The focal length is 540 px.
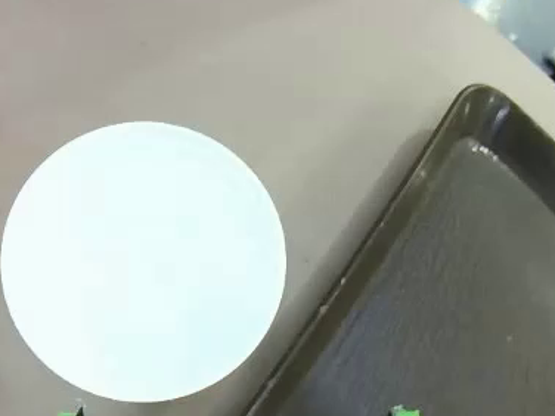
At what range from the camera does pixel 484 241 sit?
0.940 feet

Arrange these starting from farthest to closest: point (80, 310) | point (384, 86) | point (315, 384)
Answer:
1. point (384, 86)
2. point (315, 384)
3. point (80, 310)

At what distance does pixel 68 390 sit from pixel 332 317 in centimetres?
12.8

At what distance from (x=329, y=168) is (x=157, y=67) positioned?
10.6 centimetres

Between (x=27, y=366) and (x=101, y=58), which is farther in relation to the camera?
(x=101, y=58)

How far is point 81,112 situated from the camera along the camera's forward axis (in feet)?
0.854

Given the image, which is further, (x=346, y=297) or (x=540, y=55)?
(x=540, y=55)

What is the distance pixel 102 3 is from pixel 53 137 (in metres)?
0.087

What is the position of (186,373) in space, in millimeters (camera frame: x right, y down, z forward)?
(-33, 61, 190)

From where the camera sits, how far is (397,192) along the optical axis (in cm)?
26.4

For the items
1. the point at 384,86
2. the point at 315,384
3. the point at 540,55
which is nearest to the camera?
the point at 315,384

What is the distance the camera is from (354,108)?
0.293 meters

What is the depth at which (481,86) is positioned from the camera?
291 mm

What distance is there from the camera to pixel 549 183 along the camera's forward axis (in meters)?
0.304

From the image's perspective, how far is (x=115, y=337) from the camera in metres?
0.188

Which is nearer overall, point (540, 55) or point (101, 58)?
point (101, 58)

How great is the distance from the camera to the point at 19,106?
254 mm

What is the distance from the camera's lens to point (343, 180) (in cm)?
27.9

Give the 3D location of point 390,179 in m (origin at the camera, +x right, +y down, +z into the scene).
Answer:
(0.061, -0.016, 0.286)

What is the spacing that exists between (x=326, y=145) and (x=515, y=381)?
166 mm

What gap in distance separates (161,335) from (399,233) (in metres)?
0.139

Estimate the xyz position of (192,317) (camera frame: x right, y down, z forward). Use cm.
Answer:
(-3.2, 4.1, 19.6)

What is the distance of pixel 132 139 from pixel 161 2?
0.120 m
